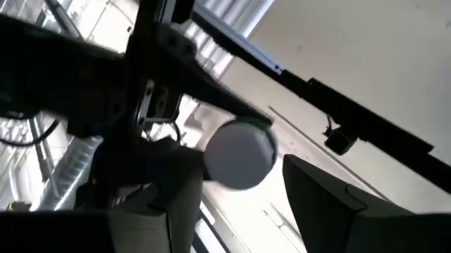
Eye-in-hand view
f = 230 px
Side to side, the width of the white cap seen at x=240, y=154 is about 27 mm.
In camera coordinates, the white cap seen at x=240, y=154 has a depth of 93 mm.
